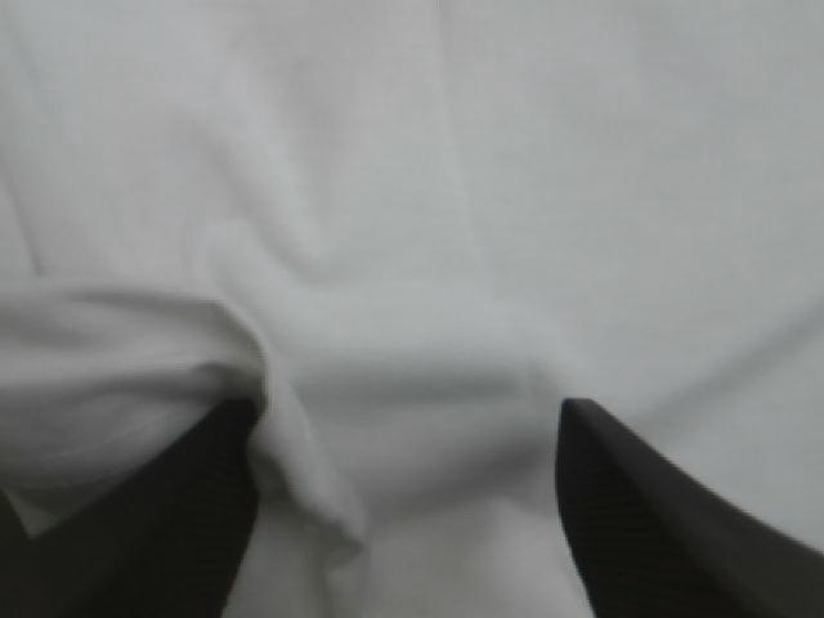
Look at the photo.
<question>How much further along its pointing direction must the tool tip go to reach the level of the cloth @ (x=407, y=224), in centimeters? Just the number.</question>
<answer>2.9</answer>
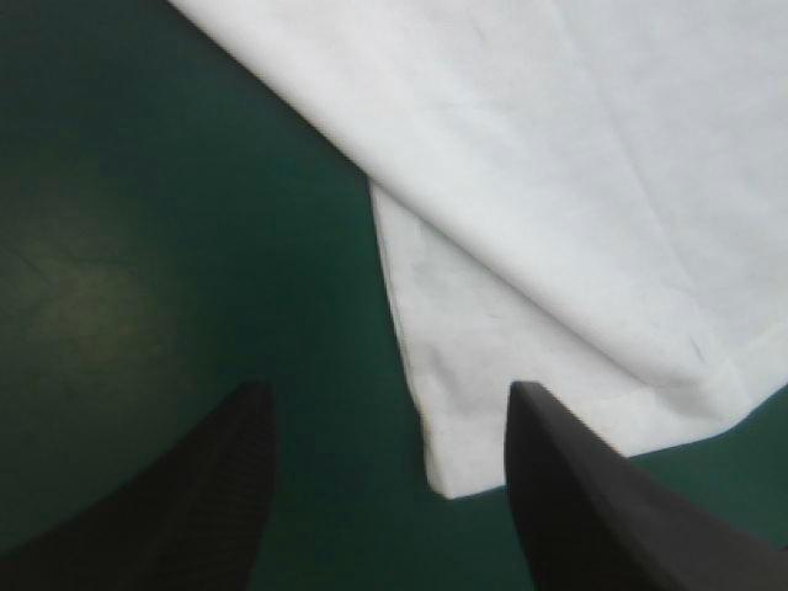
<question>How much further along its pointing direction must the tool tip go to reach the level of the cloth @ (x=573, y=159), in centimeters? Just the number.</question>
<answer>9.7</answer>
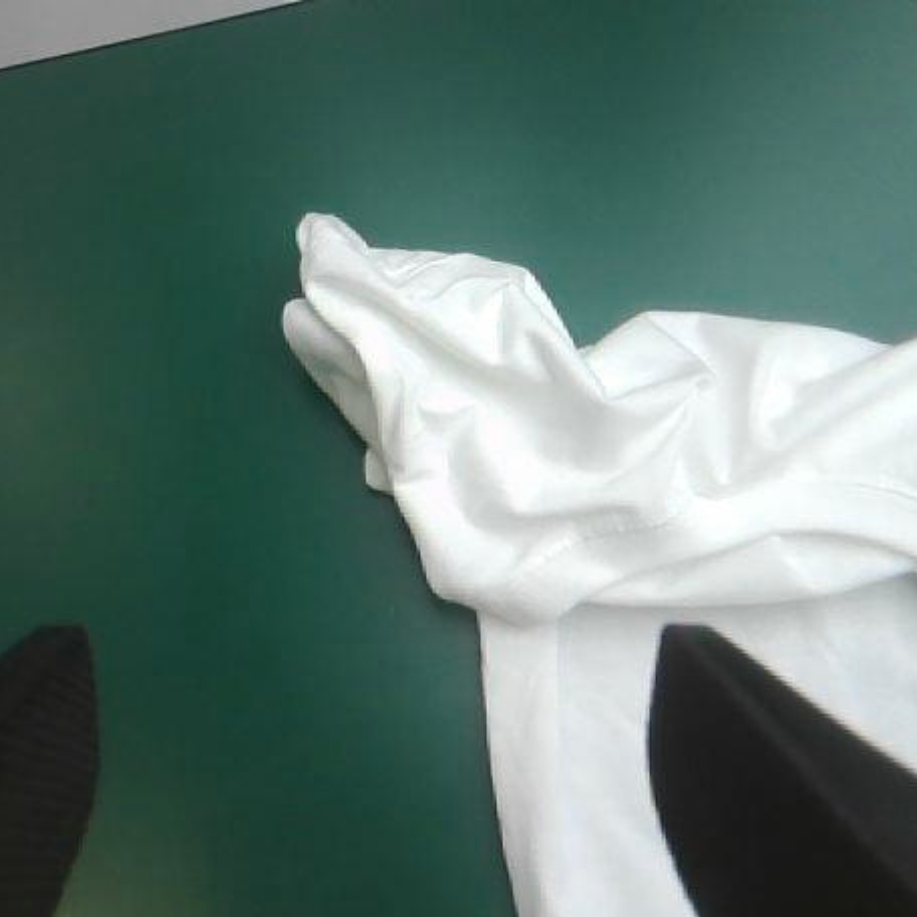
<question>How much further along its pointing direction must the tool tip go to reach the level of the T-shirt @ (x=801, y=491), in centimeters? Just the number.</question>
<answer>23.9</answer>
